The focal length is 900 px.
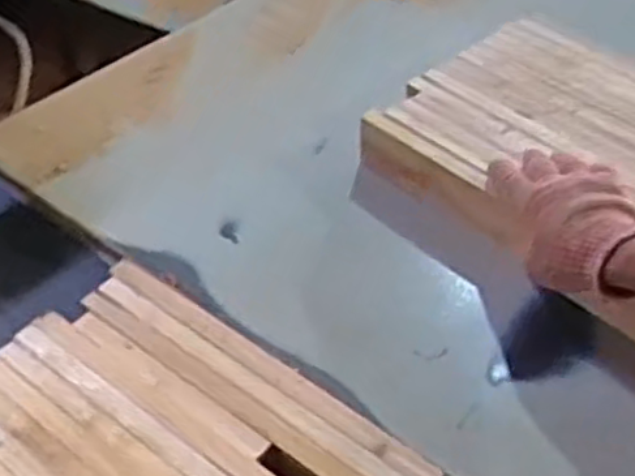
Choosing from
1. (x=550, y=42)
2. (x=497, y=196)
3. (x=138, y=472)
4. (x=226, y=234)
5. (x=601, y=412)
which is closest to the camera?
(x=138, y=472)

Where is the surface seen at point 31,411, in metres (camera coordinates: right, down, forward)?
(-0.208, 0.127, 0.661)

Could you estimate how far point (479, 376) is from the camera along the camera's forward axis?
2.365ft

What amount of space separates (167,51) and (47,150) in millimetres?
189

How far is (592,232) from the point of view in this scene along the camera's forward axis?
2.216 feet

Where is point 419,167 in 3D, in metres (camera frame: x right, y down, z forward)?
(0.098, -0.068, 0.858)

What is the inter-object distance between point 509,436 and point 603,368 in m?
0.10

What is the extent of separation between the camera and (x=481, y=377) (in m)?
0.72

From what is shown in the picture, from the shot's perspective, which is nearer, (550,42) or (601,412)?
(601,412)

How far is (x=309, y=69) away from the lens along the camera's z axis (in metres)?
1.23

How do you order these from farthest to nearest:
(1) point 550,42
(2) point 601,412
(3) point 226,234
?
(1) point 550,42, (3) point 226,234, (2) point 601,412

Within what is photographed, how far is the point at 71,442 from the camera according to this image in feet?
2.10

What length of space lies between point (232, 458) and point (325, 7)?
787mm

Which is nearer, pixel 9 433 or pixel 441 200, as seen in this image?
pixel 9 433

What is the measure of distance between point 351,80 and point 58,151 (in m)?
0.44

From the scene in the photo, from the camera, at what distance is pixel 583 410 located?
2.277 feet

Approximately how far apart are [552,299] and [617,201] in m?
0.10

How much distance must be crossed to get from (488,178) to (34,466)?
0.45 m

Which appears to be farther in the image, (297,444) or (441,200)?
(441,200)

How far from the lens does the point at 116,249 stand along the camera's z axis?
85.3cm

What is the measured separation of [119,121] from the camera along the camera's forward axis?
0.99m

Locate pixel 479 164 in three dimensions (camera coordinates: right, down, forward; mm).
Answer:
(151, -68, 831)

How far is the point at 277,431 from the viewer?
0.64m
